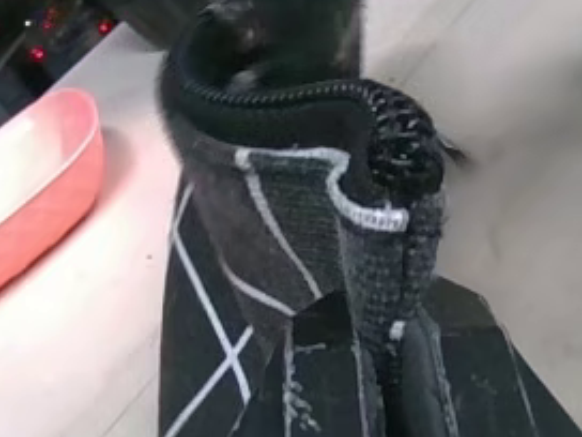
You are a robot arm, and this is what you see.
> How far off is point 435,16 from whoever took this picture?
35.2cm
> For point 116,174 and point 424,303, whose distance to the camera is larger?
point 116,174
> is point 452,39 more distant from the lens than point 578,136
yes
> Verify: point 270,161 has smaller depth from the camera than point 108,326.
yes
